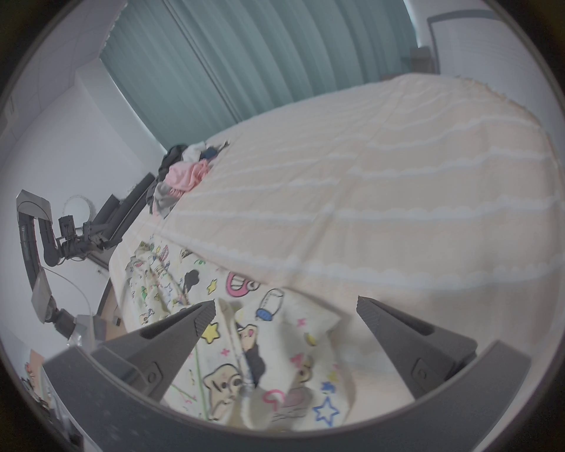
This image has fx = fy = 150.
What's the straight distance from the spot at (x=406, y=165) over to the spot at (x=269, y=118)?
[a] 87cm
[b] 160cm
a
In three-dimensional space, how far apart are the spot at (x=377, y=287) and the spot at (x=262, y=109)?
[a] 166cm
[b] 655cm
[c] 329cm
a
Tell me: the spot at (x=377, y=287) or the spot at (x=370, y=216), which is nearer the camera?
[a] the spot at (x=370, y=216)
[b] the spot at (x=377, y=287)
b
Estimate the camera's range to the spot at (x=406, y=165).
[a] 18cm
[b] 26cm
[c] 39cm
a
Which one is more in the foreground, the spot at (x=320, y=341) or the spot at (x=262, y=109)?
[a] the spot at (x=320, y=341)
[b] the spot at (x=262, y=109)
a
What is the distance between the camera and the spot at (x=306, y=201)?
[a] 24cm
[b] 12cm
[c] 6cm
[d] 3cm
a
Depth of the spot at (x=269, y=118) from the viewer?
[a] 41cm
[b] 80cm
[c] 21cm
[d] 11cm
b
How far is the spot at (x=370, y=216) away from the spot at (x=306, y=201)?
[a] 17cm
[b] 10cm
b
